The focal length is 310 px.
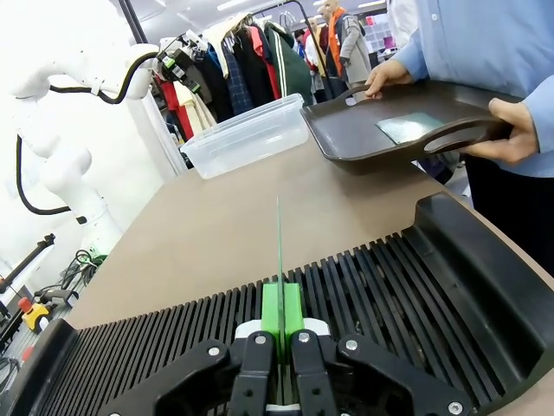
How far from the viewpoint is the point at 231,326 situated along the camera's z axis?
24.4cm

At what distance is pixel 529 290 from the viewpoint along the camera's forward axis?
0.433ft

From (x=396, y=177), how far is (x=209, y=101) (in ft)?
5.63

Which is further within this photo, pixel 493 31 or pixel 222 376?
pixel 493 31

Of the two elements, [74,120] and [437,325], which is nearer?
[437,325]

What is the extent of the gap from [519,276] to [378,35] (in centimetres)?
855.7

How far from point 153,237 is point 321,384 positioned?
548 mm

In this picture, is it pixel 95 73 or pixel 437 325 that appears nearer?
pixel 437 325

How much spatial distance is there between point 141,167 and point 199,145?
1391 millimetres

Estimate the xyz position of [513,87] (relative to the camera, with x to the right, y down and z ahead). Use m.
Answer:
(0.312, -0.169, 0.302)

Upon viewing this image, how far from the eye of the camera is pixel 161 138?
2.09 meters

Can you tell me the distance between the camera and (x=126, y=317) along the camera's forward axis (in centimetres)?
34.9

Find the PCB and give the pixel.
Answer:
(279, 251)

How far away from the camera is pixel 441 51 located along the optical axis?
0.41m

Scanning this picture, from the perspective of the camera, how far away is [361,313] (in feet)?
0.69

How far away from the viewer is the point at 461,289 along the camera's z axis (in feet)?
0.60

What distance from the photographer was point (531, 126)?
23.5cm

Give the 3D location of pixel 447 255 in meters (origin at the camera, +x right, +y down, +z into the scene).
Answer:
(0.126, 0.030, 0.208)
